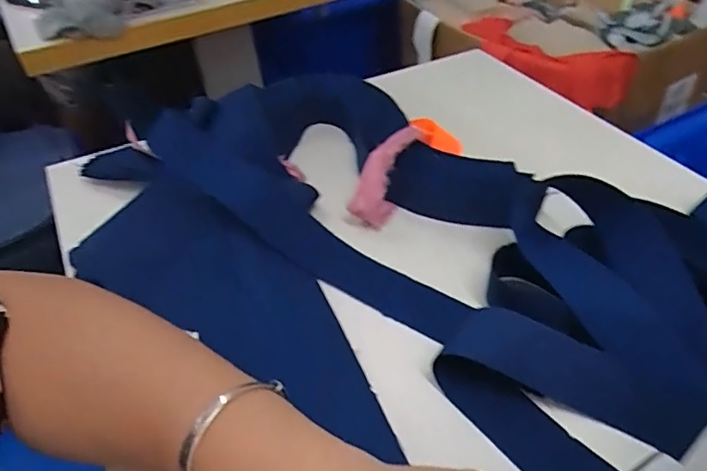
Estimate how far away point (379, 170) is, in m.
0.441
